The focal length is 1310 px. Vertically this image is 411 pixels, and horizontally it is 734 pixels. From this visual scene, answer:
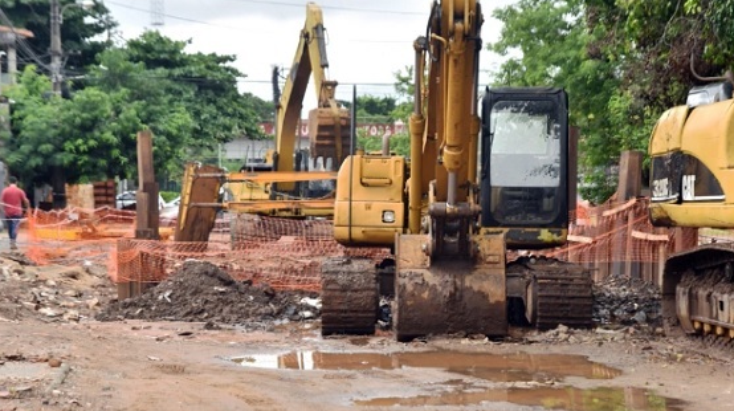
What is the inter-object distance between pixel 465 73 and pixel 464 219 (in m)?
1.60

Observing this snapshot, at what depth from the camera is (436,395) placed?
33.3ft

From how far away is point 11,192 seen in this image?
28.4 metres

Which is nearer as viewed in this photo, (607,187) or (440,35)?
(440,35)

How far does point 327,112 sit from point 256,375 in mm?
12311

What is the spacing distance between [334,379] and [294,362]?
4.69ft

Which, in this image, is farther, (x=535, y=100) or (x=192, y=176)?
(x=192, y=176)

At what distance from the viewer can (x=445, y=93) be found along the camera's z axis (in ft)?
44.3

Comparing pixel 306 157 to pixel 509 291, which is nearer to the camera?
pixel 509 291

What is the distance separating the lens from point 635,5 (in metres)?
15.9

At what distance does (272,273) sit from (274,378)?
8.03 meters

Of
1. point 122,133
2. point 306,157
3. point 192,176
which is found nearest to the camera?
point 192,176

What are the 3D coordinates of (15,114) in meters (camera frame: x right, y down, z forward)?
(-10.68, -2.75, 39.87)

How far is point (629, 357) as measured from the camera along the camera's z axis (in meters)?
12.5

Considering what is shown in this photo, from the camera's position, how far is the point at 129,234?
90.9ft

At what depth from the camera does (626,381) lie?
11.0m

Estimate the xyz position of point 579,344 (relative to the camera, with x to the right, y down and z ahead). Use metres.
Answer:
(2.20, 1.43, 13.55)

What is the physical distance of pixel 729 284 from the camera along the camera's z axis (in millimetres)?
12654

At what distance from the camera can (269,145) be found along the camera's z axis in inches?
2428

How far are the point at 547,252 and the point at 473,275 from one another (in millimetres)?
7573

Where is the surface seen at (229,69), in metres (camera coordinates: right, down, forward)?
(-5.99, -5.93, 57.29)

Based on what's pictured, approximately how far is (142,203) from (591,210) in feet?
23.4

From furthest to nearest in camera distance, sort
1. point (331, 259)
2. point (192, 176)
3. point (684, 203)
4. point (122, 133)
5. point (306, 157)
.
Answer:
point (122, 133)
point (306, 157)
point (192, 176)
point (331, 259)
point (684, 203)
